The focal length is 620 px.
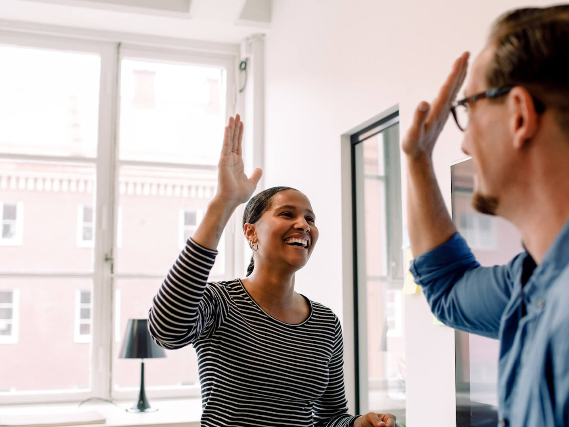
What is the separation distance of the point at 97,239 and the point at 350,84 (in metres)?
2.35

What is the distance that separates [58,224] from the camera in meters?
4.44

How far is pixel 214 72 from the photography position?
494 cm

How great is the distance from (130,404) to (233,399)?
9.54 ft

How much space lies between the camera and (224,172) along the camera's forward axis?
1.42 metres

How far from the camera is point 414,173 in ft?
3.42

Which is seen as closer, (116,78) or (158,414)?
(158,414)

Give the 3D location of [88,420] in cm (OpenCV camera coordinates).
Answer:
(-108, 114, 345)

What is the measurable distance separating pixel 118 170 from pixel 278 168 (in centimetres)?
126

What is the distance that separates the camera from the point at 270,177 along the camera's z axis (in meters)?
4.34

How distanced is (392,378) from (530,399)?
213cm

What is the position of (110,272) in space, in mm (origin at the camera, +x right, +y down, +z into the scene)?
(-1246, 421, 4466)

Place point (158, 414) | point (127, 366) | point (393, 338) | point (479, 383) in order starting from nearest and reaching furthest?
point (479, 383) < point (393, 338) < point (158, 414) < point (127, 366)

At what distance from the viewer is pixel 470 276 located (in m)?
1.03

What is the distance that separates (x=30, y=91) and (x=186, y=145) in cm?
118

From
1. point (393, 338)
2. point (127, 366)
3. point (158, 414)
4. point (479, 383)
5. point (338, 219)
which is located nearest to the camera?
point (479, 383)

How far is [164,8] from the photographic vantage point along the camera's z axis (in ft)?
14.0

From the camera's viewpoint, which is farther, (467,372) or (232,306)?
(467,372)

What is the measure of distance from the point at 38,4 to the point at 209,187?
171cm

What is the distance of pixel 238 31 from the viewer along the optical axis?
180 inches

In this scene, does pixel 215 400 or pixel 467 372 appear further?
pixel 467 372

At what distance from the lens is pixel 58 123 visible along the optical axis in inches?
180

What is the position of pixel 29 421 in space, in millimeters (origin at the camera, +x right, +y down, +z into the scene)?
(-1347, 1099, 3320)
